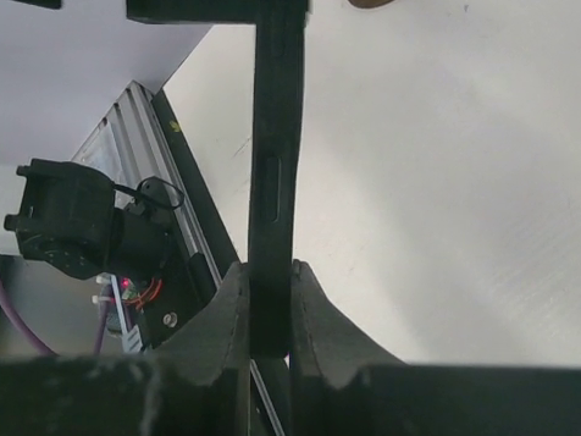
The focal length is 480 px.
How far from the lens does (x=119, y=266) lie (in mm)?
436

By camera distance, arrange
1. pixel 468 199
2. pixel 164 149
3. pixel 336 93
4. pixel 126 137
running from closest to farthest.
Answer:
pixel 468 199 < pixel 336 93 < pixel 164 149 < pixel 126 137

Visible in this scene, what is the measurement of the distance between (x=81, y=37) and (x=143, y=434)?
677 mm

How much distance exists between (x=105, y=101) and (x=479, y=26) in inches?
20.64

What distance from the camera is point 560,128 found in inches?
11.34

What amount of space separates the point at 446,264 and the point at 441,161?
73 mm

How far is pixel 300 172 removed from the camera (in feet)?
1.354

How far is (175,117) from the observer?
0.591 meters

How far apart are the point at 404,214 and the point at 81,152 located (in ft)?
1.820

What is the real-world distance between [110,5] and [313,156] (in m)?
0.377

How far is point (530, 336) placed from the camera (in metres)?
0.261

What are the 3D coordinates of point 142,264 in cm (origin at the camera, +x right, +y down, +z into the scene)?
(-14.1, 4.4, 45.0)

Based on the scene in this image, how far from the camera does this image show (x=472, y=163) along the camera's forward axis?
0.316 meters

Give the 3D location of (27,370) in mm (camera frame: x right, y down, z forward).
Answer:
(-19, 11, 34)

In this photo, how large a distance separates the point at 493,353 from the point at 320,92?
26.4 cm

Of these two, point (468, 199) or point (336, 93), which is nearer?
point (468, 199)

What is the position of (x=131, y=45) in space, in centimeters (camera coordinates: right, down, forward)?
(-21.7, -23.4, 63.9)

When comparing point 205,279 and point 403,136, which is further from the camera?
point 205,279

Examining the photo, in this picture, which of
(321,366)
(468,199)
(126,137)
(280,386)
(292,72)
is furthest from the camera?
(126,137)

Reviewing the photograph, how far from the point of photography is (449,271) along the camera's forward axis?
30.1 centimetres

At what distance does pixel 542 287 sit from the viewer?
0.265 m

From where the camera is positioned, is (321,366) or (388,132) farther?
(388,132)

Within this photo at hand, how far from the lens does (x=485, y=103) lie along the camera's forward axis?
0.325 metres
